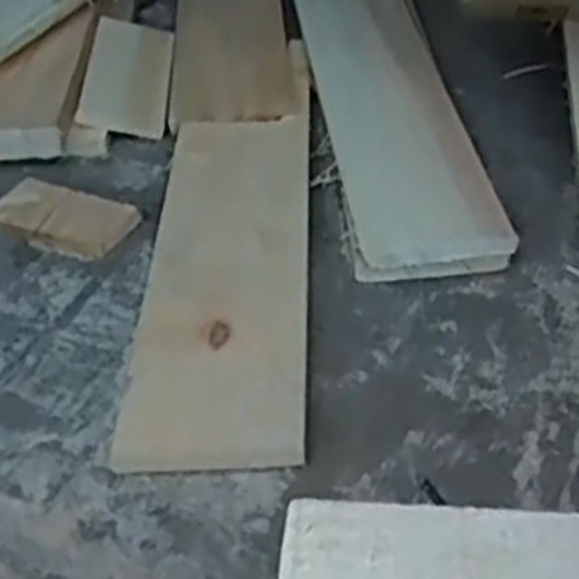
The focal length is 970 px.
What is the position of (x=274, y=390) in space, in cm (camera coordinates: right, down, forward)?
(-1.2, 8.2, 79.7)

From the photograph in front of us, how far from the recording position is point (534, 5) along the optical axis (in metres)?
0.915

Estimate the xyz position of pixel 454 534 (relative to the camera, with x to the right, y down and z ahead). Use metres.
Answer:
(0.068, 0.101, 0.401)

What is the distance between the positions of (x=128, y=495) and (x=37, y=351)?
0.188 m

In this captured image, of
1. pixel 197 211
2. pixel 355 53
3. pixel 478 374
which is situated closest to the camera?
pixel 478 374

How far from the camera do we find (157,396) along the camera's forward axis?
0.813 m

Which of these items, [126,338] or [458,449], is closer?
[458,449]

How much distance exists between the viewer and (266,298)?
867 millimetres

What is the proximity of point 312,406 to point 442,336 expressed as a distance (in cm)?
14.4

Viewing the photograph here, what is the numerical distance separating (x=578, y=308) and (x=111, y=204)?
464mm

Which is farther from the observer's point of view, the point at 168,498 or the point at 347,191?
the point at 347,191

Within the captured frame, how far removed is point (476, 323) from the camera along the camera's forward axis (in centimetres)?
87.5

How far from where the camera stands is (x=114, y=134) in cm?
109.3

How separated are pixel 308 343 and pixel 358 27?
48.3 centimetres

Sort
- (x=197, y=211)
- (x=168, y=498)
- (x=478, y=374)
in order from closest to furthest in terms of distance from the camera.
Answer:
(x=168, y=498) < (x=478, y=374) < (x=197, y=211)

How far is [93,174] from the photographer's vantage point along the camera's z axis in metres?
1.053

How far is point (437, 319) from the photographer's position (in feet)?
2.879

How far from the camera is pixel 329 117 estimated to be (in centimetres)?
106.7

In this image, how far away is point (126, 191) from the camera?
40.72 inches

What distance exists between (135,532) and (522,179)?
53.9cm

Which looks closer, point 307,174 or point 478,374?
point 478,374

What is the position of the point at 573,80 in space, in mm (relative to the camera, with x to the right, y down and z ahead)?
(307, -227, 1028)

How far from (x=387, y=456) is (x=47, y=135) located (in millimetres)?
515
